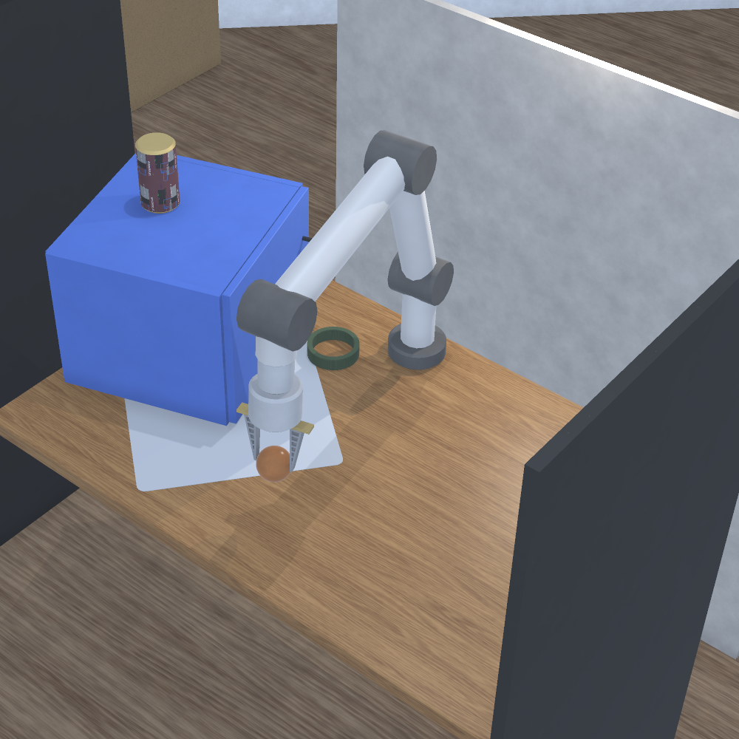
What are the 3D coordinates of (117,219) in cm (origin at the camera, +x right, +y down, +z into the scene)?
(-42.0, -25.0, 244.5)

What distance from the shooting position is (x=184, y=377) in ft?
7.98

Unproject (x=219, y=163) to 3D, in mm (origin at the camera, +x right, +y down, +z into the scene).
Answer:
(-448, -617, 4389)

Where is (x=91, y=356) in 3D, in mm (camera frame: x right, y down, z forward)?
(-471, -22, 2482)

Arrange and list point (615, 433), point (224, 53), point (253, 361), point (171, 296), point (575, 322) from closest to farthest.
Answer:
point (615, 433) < point (171, 296) < point (253, 361) < point (575, 322) < point (224, 53)

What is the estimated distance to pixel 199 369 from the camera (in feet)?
7.90

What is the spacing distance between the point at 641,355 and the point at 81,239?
103.4 centimetres

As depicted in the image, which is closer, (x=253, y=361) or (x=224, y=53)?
(x=253, y=361)

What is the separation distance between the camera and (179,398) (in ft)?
8.10

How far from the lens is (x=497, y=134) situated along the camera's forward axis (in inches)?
106.14

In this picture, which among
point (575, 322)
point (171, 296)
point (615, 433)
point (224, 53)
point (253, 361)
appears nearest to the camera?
point (615, 433)

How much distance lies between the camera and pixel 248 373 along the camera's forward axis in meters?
2.47

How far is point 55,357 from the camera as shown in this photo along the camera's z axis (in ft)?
10.10

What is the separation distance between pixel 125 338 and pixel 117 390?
0.13 m

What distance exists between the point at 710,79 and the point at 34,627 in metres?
2.97

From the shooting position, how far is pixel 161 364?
2433 mm

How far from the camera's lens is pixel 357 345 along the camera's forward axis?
102.41 inches

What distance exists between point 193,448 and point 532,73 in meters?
0.88

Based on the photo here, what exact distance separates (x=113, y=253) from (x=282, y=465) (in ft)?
1.50

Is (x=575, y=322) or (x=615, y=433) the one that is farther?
(x=575, y=322)

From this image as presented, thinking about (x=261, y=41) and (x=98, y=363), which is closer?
(x=98, y=363)

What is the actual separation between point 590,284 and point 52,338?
111.9 cm

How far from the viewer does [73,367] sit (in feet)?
8.25
